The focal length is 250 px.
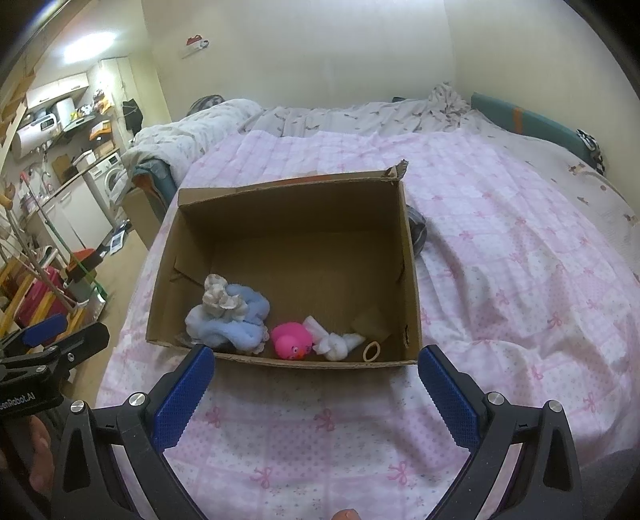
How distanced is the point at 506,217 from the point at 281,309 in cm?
43.6

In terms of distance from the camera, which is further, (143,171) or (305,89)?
(305,89)

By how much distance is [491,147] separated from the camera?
2.059 ft

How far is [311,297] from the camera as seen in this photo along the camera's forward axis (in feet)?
1.029

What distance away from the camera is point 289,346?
0.830 ft

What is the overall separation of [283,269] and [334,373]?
158mm

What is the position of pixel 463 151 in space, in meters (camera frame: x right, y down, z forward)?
(0.476, -0.412, 0.626)

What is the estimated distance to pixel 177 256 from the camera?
0.286 metres

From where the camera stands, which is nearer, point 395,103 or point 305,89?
point 395,103

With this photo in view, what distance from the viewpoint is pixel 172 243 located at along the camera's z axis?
0.901ft

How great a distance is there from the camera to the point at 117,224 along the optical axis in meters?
2.066

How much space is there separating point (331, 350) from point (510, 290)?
0.260 m

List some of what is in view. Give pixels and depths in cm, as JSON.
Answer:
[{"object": "pink rubber duck", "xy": [291, 336], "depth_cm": 26.3}, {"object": "dark bundled garment", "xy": [416, 230], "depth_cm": 33.3}, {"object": "cream scrunchie", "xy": [222, 296], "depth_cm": 25.4}, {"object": "open cardboard box", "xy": [408, 256], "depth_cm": 21.4}, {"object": "tan tube", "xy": [372, 352], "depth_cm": 24.2}, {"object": "light blue cloth", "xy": [240, 320], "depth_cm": 27.4}]

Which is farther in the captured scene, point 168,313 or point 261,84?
point 261,84

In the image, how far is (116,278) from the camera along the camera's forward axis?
55.04 inches

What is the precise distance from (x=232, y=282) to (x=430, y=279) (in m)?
0.287

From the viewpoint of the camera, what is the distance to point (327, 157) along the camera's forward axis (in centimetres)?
65.0

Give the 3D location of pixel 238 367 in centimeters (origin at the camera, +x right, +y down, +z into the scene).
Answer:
(-9.7, 10.9, 27.4)
